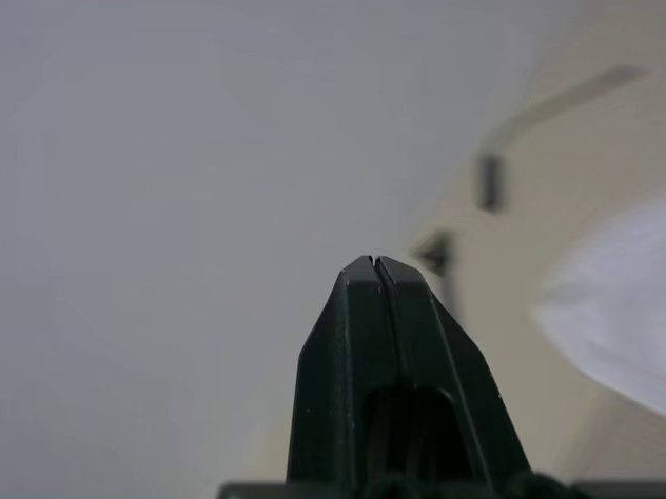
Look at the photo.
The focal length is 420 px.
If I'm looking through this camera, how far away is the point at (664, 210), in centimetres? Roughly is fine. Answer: 31 centimetres.
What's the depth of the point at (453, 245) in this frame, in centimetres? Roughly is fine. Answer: 52 centimetres.
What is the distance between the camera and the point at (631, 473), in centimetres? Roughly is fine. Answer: 23 centimetres.
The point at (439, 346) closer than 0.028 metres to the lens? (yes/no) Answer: No.
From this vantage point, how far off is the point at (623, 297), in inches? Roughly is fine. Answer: 12 inches.
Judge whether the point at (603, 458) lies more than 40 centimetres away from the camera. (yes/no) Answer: No.
